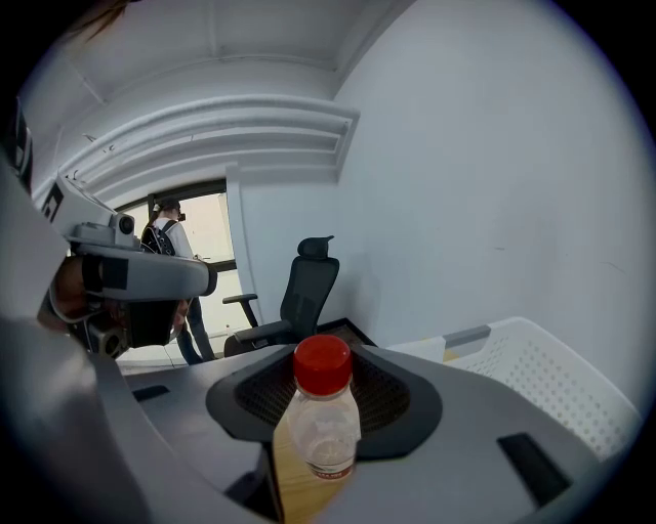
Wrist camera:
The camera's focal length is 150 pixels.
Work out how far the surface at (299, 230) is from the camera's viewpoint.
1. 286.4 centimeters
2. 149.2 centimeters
2. 149.2 centimeters
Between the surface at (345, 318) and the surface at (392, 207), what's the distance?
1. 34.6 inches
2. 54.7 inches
2. 54.7 inches
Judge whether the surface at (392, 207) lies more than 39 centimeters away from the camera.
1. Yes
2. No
1. Yes
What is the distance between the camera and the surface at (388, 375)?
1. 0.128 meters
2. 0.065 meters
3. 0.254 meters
2. 0.065 meters
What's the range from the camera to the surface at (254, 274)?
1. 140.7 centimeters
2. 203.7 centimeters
1. 140.7 centimeters
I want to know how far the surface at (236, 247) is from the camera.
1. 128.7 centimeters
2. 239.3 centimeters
1. 128.7 centimeters
